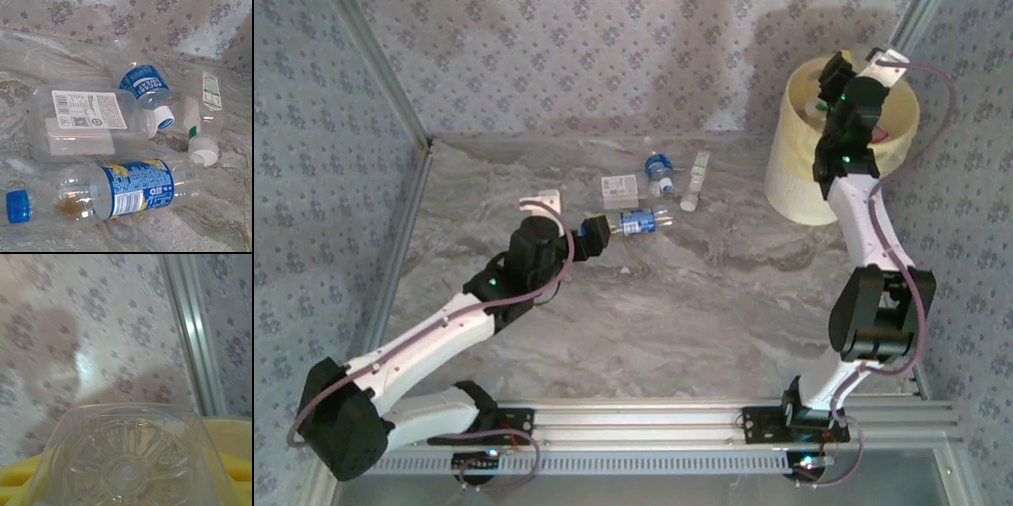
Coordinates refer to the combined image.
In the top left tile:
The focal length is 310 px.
<question>How far would my fingertips travel in a straight line to get to the white-capped bottle at (205, 119)?
A: 1456 mm B: 595 mm C: 380 mm D: 930 mm</question>
<answer>C</answer>
<question>How far would my fingertips travel in a straight line to get to the blue-labelled bottle at (115, 190)?
A: 144 mm B: 214 mm</question>
<answer>B</answer>
<question>How far would my fingertips travel in a straight line to get to the small blue bottle at (144, 87)?
A: 350 mm B: 91 mm C: 179 mm</question>
<answer>A</answer>
